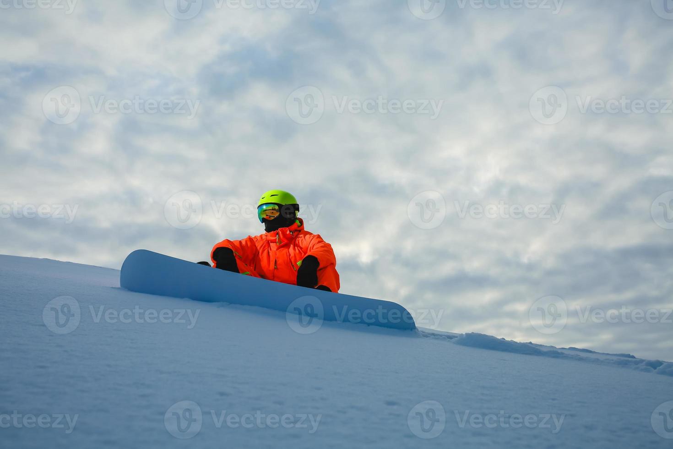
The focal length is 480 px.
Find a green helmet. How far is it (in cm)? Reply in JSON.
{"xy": [277, 205], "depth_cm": 296.2}
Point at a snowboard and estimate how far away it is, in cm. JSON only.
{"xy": [255, 292], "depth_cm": 237.2}
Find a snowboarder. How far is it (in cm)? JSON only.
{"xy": [280, 248], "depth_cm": 284.9}
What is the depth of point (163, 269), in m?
2.354
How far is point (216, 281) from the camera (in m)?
2.368
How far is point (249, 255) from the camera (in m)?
2.866
